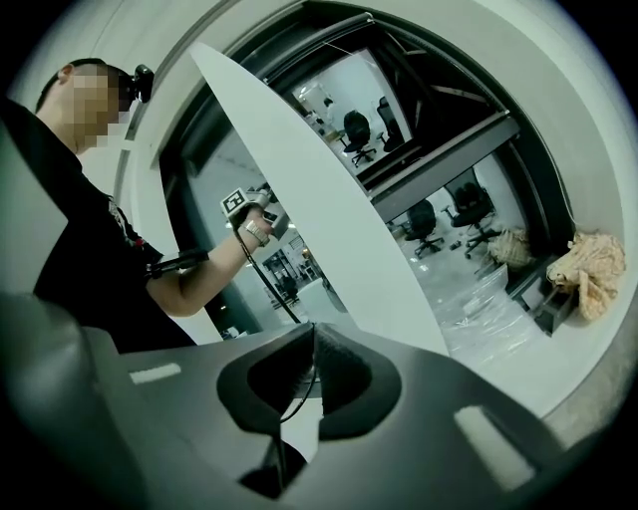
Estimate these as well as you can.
**Question:** 80 millimeters: is pixel 370,271 farther than that from the camera? Write 1 for yes and 0 for no.
**Answer:** 1

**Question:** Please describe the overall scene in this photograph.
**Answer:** A wide-angle view from a gripper shows an indoor space with pale walls and dark-framed windows. On the left, a person in a black shirt wears a head-mounted device and holds a piece of equipment bearing a black-and-white square marker. Office chairs are visible through the glass, and a bundle of cream-coloured material lies to the right.

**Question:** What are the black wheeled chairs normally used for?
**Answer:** They are normally used for sitting, typically at a desk or workstation.

**Question:** The point seen at 328,209 is how far from pixel 364,228?
**Answer:** About 46 millimeters.

**Question:** From the camera, how far is pixel 308,199?
**Answer:** About 175 millimeters.

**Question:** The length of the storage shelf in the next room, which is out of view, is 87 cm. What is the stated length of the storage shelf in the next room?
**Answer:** The stated length of the storage shelf is 87 cm.

**Question:** Less than 110 millimeters from the camera: is that where the point seen at 328,209 is? Write 1 for yes and 0 for no.
**Answer:** 0

